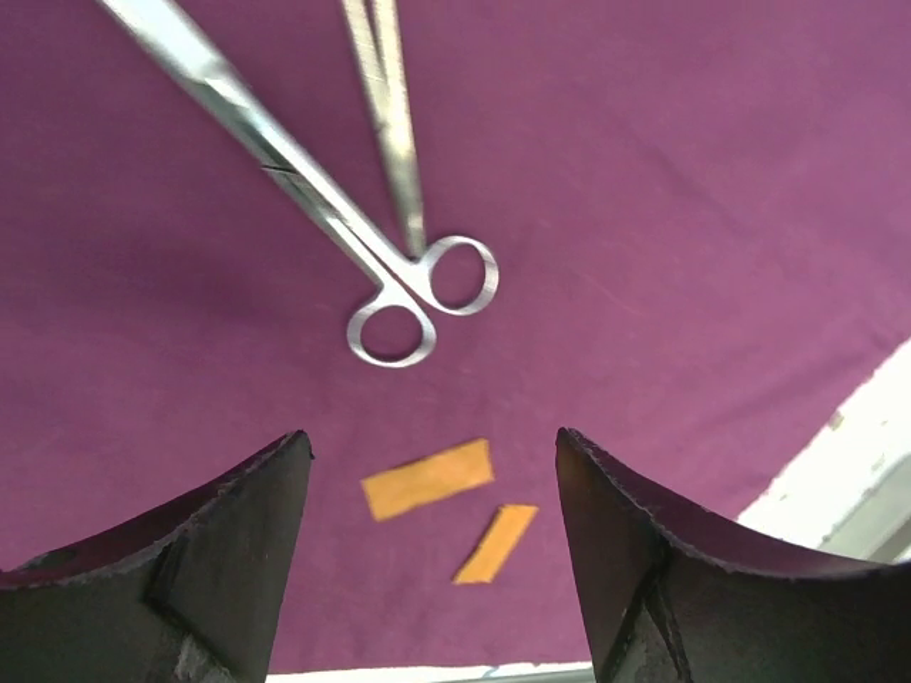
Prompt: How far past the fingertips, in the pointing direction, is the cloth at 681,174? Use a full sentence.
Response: The fingertips would draw level with the cloth at 681,174 after a forward move of 11 centimetres.

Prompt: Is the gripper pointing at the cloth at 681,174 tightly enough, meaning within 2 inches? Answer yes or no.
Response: No

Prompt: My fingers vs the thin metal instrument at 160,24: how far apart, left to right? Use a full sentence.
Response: Compared with the fingertips, the thin metal instrument at 160,24 sits off to the side by 6 centimetres to the left.

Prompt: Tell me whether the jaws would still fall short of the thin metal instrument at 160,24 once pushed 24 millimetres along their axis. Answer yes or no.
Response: Yes

